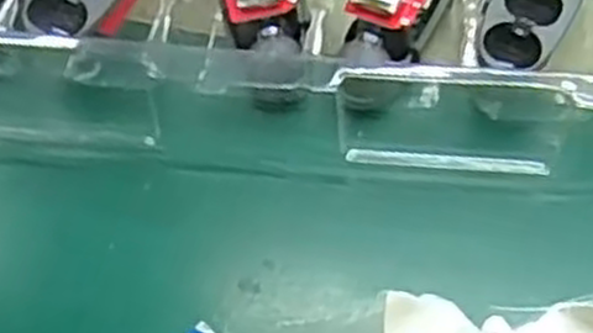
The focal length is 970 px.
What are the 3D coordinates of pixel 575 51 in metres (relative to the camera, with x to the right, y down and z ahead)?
(0.086, -0.036, 0.296)

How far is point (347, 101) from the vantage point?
290 mm

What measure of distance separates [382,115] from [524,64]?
47mm

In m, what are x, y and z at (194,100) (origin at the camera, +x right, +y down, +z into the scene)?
(-0.031, -0.020, 0.309)

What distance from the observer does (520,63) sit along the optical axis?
10.79 inches

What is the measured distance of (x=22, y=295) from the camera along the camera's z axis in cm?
29.4

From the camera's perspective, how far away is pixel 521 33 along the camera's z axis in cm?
27.7

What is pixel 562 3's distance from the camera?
0.28 m

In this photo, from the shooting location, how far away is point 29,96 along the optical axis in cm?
31.2

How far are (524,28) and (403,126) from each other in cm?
4.7

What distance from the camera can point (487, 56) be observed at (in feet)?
0.89

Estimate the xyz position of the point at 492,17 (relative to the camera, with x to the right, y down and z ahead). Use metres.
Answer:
(0.056, -0.043, 0.277)

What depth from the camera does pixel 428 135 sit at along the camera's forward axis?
0.30m

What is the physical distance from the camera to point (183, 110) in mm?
307
